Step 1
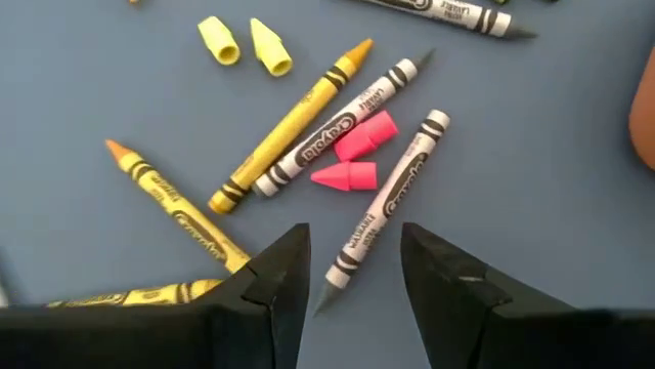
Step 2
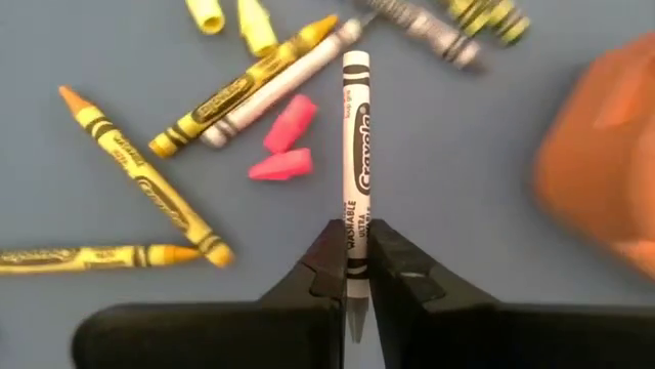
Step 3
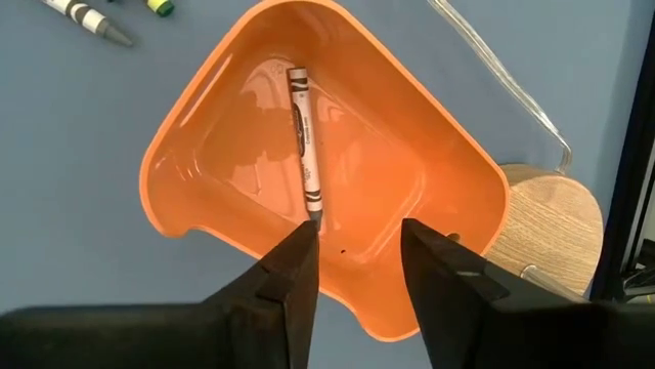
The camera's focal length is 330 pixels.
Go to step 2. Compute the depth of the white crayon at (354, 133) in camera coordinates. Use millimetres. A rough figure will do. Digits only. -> 99
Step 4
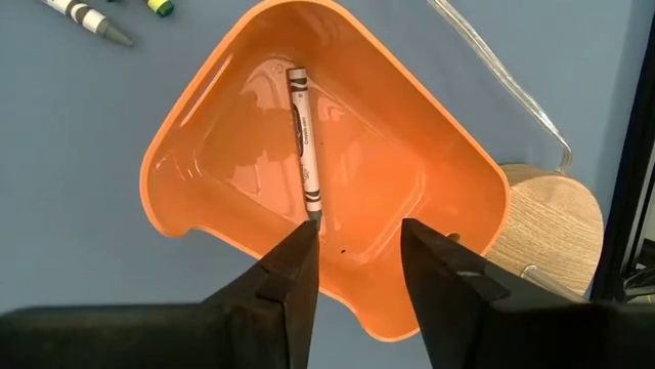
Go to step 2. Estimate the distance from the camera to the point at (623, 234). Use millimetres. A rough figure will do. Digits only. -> 120
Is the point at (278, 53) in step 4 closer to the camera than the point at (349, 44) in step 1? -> no
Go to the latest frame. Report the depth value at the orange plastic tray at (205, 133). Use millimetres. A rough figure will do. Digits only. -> 166
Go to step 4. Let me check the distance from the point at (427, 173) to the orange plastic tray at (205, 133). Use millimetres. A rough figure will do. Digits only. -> 132
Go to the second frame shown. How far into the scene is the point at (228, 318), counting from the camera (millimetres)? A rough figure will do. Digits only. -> 35
